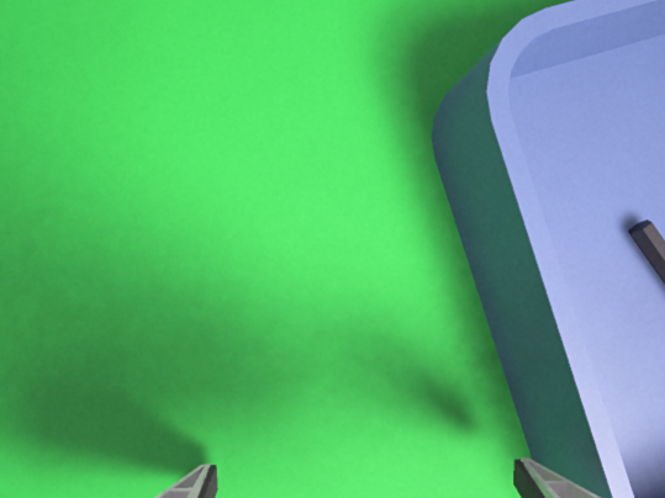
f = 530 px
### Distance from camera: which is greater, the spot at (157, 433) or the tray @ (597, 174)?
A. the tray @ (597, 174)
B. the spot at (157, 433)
A. the tray @ (597, 174)

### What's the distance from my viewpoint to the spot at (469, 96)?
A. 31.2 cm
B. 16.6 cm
B. 16.6 cm

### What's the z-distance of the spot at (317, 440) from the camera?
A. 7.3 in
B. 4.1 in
A. 7.3 in

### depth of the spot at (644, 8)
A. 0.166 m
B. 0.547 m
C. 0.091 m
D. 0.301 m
A. 0.166 m

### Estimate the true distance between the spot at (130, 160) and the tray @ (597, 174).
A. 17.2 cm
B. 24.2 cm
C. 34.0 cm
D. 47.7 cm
A. 17.2 cm

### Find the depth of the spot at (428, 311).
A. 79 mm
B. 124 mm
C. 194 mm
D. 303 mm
C. 194 mm

